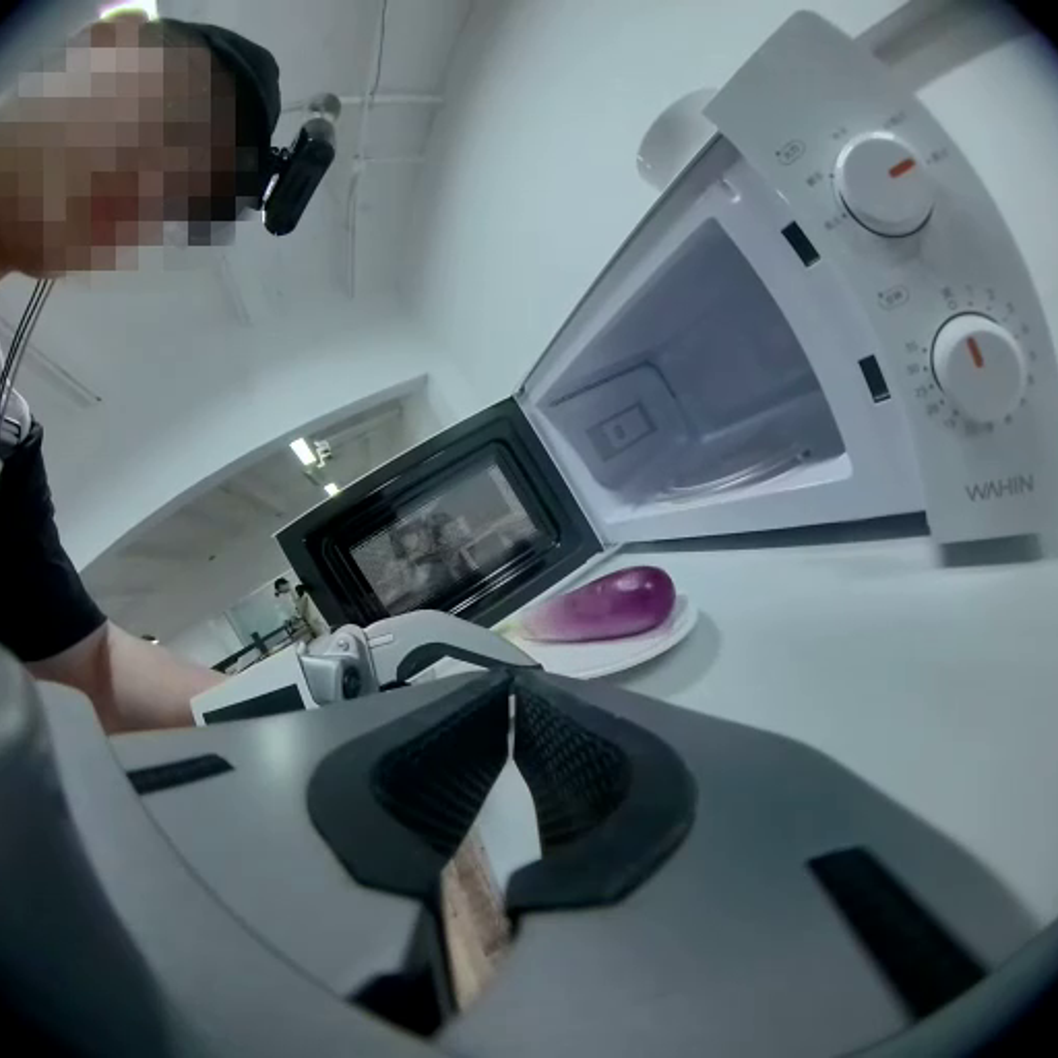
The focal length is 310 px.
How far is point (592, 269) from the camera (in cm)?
108.7
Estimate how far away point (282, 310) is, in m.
1.941
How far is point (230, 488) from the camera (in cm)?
316.6
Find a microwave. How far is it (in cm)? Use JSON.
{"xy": [691, 387], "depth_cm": 44.7}
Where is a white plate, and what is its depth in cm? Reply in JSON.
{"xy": [654, 641], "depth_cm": 18.8}
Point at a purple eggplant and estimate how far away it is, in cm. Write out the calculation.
Location: (620, 604)
Endpoints: (587, 583), (605, 638)
Apparent size = √((605 − 587)² + (638 − 583)²) = 58 px
Physical size ≈ 4.2 cm
Depth = focal length × physical size ÷ apparent size = 310 × 4.2 ÷ 58 = 22.4 cm
